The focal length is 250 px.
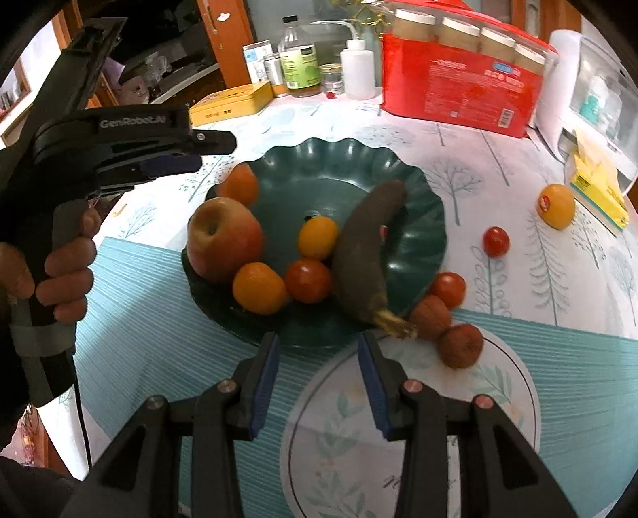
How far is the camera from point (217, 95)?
0.456 metres

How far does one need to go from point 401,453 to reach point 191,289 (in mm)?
201

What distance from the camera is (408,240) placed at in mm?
201

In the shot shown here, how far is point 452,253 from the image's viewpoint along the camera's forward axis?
0.200m

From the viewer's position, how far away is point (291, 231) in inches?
9.04

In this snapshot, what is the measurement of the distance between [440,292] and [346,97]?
444mm

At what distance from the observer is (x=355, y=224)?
184mm

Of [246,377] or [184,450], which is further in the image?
[184,450]

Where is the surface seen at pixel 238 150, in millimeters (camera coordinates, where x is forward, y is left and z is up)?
(352, 127, 174)

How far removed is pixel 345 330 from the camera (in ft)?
0.506

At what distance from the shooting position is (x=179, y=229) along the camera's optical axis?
269 mm

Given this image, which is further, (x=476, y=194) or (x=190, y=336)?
(x=476, y=194)

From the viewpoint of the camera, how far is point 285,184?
0.889ft

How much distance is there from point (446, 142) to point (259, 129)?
30.6 cm

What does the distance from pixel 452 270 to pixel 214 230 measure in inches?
7.76

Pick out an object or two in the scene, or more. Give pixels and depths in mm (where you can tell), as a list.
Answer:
- yellow fruit [318,237]: 185 mm
- dark banana [366,255]: 166 mm
- apple [223,239]: 169 mm
- orange [239,187]: 216 mm
- counter [560,288]
- tomato [308,280]: 170 mm

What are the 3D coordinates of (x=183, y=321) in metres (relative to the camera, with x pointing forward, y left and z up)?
(0.199, 0.126, -0.056)

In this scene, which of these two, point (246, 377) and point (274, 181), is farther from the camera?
point (274, 181)
